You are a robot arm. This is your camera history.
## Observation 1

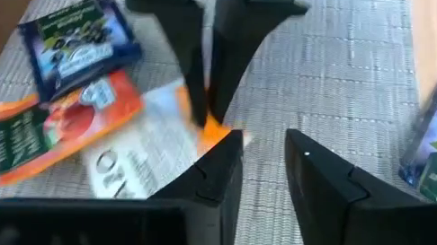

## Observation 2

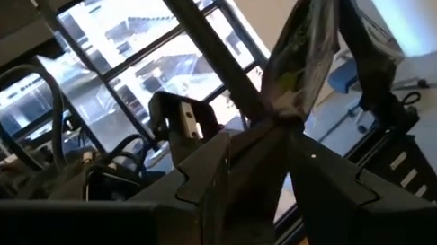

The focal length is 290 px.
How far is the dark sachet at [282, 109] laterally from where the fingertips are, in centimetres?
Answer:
1.3 centimetres right to line up with the dark sachet at [282, 109].
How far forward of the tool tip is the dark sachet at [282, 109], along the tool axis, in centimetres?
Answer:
3.6 centimetres in the pointing direction.
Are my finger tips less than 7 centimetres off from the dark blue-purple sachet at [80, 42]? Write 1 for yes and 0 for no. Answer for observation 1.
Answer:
0
